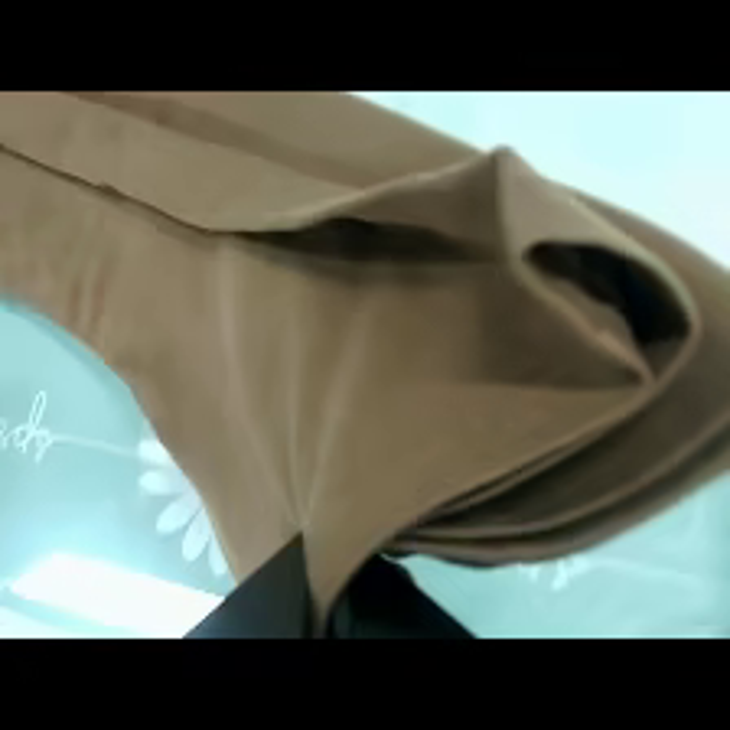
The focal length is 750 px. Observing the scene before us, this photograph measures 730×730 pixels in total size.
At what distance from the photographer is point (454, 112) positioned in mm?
340

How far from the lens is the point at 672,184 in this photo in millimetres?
315

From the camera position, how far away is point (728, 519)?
337mm

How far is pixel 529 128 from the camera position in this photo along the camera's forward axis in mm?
331

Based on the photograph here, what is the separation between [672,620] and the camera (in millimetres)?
352

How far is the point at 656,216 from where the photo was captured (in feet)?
1.049

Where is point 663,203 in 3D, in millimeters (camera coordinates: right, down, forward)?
(147, -86, 318)

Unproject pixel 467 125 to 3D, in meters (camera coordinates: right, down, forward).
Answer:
(0.068, -0.127, 0.339)

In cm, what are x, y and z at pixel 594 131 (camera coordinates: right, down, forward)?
(11.9, -11.8, 32.2)

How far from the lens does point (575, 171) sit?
0.328 meters

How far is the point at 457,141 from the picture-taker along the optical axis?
1.112 ft

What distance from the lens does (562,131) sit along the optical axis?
327mm
